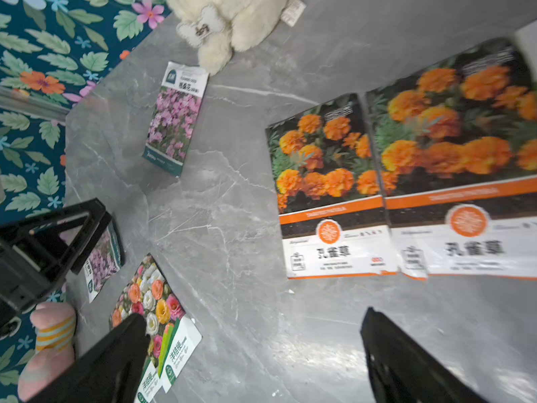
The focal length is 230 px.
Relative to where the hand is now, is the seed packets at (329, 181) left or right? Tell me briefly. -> The answer is right.
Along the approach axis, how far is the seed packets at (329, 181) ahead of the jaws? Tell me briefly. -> Still 16.6 centimetres.
